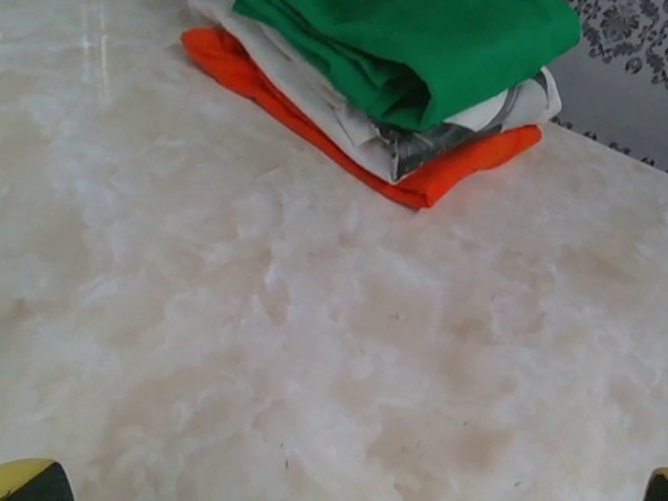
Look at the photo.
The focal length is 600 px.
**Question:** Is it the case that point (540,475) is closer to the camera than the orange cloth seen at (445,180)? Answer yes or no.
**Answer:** yes

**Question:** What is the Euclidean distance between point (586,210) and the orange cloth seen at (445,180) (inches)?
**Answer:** Roughly 4.9 inches.

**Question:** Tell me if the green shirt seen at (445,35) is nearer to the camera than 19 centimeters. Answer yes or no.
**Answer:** no

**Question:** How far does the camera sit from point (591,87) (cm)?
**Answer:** Roughly 54.6 centimeters.

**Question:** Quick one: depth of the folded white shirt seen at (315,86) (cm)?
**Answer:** Roughly 39.2 centimeters from the viewpoint.

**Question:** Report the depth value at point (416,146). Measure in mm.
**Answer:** I'd estimate 357 millimeters.

